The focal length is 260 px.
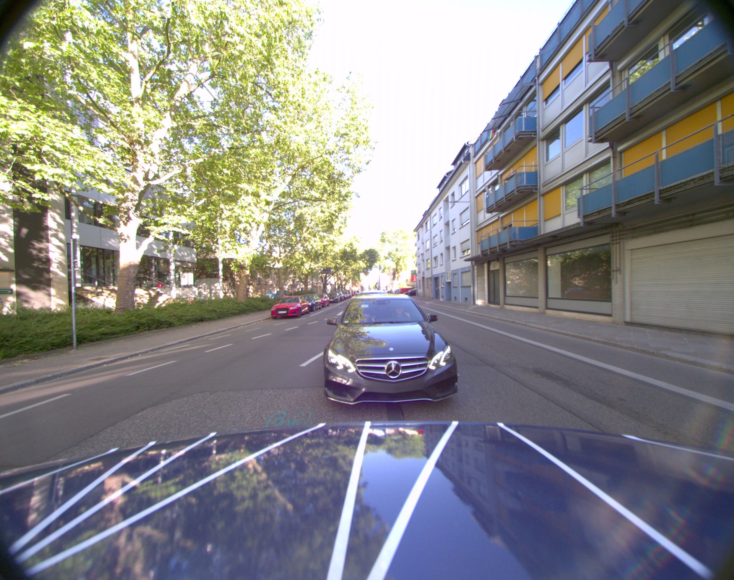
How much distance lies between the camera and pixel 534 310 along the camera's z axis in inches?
545

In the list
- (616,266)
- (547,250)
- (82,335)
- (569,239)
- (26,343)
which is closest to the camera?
(26,343)

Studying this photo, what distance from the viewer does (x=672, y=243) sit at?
7.46 metres

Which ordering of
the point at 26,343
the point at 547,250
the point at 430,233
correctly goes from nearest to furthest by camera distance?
the point at 26,343 < the point at 547,250 < the point at 430,233

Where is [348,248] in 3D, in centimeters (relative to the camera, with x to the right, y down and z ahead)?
(-342, -762, 4396)

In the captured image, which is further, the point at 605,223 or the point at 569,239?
the point at 569,239

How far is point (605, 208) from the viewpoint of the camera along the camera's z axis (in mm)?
7955

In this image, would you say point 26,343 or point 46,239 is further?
point 46,239

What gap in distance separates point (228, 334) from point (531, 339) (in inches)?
480

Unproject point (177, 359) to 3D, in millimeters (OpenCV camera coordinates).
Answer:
(-5257, 1845, 7107)

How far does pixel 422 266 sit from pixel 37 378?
139 feet

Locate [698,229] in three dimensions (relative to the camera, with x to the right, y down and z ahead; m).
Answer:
(8.76, -1.68, 6.84)

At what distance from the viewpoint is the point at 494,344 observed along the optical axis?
7785mm

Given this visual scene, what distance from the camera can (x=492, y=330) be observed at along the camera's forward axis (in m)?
10.3

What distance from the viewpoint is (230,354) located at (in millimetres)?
7309

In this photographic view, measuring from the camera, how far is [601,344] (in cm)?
718

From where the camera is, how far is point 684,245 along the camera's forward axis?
7181mm

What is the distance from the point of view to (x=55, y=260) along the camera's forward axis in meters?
13.7

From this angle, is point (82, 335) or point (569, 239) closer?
point (82, 335)

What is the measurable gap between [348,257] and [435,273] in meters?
14.3

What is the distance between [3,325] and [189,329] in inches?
217

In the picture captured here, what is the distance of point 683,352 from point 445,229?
84.3ft

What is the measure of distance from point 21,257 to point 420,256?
42442mm
